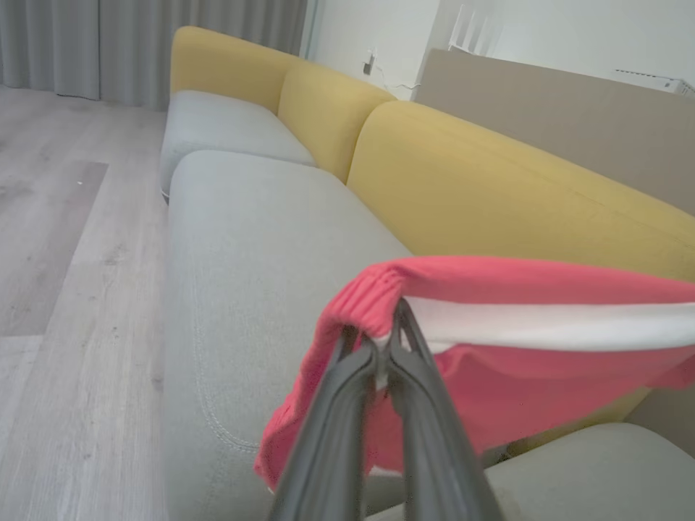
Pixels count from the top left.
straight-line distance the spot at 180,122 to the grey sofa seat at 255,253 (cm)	107
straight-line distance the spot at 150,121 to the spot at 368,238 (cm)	245
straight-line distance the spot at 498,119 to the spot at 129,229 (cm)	136
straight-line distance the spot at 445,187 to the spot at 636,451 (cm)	68
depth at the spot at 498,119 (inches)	46
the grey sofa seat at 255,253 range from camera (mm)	702
